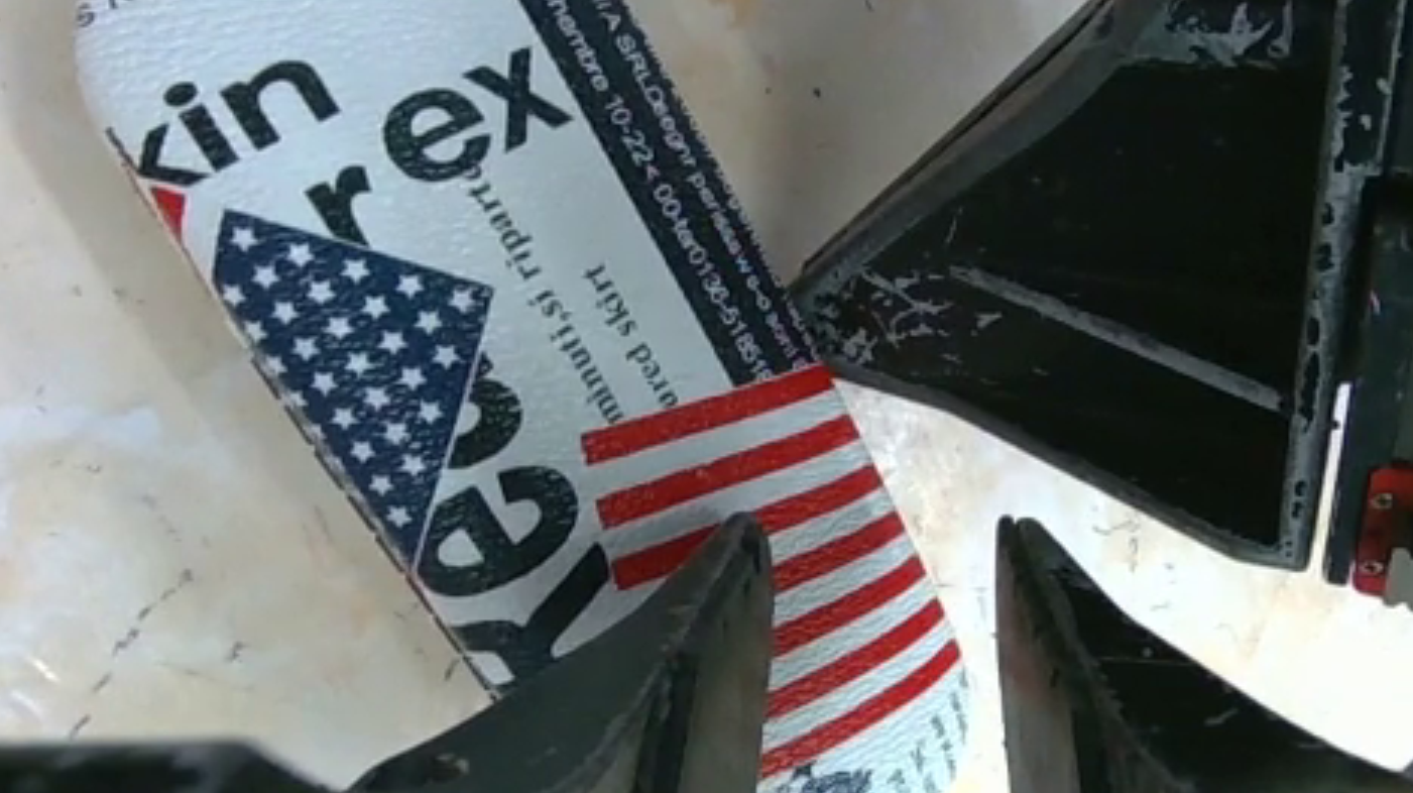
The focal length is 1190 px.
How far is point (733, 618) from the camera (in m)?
0.121
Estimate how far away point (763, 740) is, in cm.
14.9
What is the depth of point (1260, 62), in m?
0.109
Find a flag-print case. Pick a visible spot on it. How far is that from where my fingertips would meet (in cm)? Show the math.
Where the fingertips would meet: pixel (882, 551), depth ≈ 14.9 cm
Flag-print case: pixel (370, 77), depth ≈ 12.8 cm
Forward = object depth − fingertip depth = 12.8 − 14.9 = -2.1 cm
Right of the fingertips ≈ -5.6 cm
Down from the fingertips ≈ -5.4 cm
Total distance = √(forward² + right² + down²) = √((-2.1)² + (-5.6)² + (-5.4)²) = 8.1 cm
